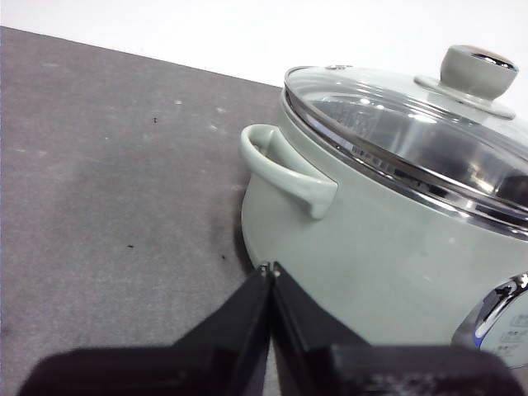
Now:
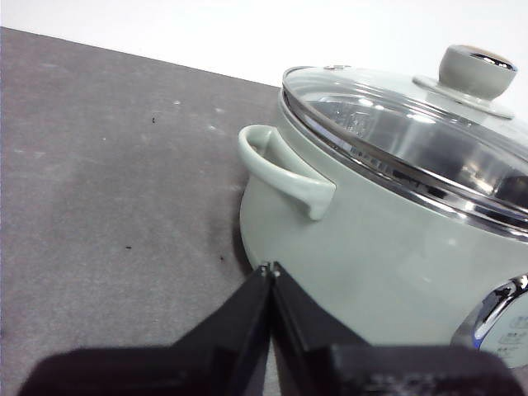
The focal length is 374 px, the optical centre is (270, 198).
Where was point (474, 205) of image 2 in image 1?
[476, 204]
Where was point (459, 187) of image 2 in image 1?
[460, 186]
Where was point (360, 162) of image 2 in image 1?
[361, 162]
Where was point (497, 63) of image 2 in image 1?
[498, 63]
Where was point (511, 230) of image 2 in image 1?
[512, 229]
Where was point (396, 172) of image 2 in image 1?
[397, 170]
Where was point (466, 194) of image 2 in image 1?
[467, 193]
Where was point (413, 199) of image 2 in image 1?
[415, 198]
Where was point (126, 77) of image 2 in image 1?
[128, 77]
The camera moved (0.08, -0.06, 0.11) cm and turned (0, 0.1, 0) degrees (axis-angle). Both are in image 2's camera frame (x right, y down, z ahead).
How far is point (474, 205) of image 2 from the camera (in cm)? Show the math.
In image 1: (476, 204)
Lens distortion: small
Without the rotation = (476, 204) rotated by (0, -0.1, 0) degrees = (475, 204)
Disparity in x = 475 - 474 = 1 px, too small to triangulate
Depth ~ 18.8 cm
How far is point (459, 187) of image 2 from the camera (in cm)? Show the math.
In image 1: (460, 186)
Lens distortion: small
Without the rotation = (460, 186) rotated by (0, -0.1, 0) degrees = (459, 186)
Disparity in y = 186 - 187 = -1 px, too small to triangulate
Depth ~ 18.6 cm
